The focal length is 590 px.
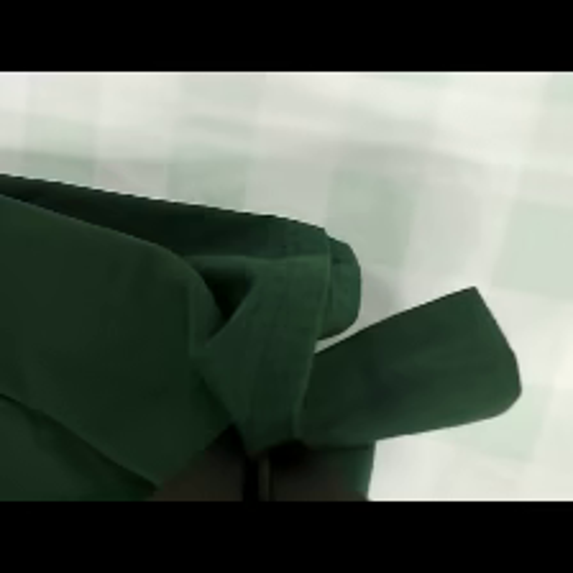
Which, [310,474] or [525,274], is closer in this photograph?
[310,474]

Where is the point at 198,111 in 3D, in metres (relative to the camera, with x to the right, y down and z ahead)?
(-0.024, -0.098, 0.277)

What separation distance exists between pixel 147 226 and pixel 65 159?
0.075m

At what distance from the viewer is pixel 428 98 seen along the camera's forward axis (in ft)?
0.838

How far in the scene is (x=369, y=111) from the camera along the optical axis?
0.262m

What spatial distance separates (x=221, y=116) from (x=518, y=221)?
142mm

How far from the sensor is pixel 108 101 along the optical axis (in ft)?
0.936

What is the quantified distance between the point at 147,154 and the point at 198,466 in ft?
0.610

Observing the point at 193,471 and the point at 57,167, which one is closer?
the point at 193,471

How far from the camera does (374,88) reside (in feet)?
0.851

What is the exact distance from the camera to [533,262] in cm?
26.1

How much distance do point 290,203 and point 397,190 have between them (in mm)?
50

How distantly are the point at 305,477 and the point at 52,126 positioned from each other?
0.761 feet

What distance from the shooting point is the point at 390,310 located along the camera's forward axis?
28.0 centimetres

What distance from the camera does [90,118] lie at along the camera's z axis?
0.289m

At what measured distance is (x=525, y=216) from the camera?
25.7 centimetres

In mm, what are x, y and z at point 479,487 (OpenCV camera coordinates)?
(114, 83, 289)

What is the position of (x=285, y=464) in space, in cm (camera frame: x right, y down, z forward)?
(1.0, 3.8, 15.2)

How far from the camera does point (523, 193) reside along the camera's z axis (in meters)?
0.256

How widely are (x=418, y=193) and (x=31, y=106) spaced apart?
0.194 m

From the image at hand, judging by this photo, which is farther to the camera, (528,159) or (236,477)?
(528,159)
